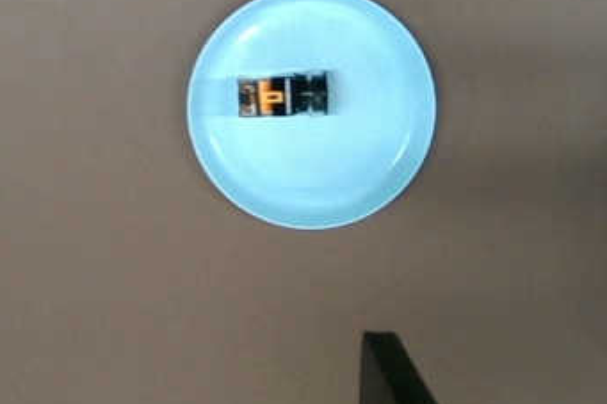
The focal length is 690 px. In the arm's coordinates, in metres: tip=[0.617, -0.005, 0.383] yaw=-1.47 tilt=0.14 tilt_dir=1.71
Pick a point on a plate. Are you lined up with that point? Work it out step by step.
Plate: pixel (299, 171)
Going straight down, the gripper lands at: (258, 142)
Gap right in the picture ~ 0.033 m
Gap up in the picture ~ -0.023 m
Picture right, in the arm's axes = (cos(yaw), sin(yaw)) = (cos(-1.47), sin(-1.47)) = (0.101, -0.995)
Picture up, in the arm's axes = (-sin(yaw), cos(yaw)) = (0.995, 0.101)
Move = gap right * picture right + gap up * picture up = 0.033 * (0.101, -0.995) + (-0.023) * (0.995, 0.101) = (-0.020, -0.035) m
New position = tip + move = (0.617, -0.005) + (-0.020, -0.035) = (0.597, -0.040) m
Length of the move = sqrt((-0.020)**2 + (-0.035)**2) = 0.040 m
Lined up (within 0.02 m)? 0.040 >= 0.02, so no
